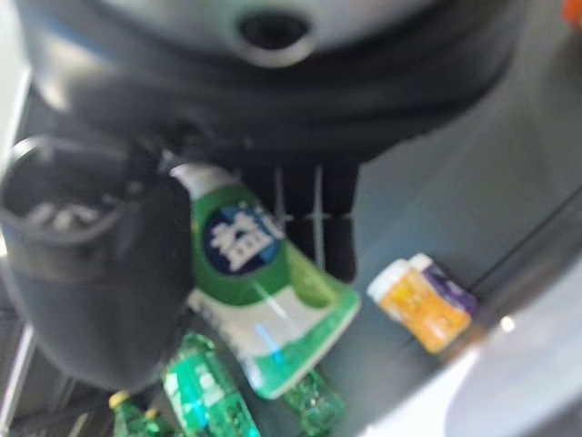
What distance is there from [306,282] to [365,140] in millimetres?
40

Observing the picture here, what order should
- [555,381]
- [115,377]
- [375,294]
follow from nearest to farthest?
[115,377] < [555,381] < [375,294]

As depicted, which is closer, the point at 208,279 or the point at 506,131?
the point at 208,279

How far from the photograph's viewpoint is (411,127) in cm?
6.8

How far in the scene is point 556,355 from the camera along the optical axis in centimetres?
10.0

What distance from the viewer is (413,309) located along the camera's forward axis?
255 millimetres

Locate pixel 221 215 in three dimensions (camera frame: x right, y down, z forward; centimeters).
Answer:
(-2.0, -0.4, 8.0)

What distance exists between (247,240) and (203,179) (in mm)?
23

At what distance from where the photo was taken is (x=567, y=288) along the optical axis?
0.13 metres

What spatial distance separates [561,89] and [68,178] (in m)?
0.42

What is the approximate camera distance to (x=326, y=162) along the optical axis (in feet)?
0.24

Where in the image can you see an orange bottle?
(421, 305)

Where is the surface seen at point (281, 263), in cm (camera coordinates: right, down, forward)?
(-0.2, 1.0, 7.9)

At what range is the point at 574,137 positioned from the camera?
272 mm

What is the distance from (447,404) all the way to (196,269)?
0.401 feet

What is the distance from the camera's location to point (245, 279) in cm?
7.6

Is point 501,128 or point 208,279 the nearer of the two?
point 208,279

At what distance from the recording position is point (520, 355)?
0.364 ft
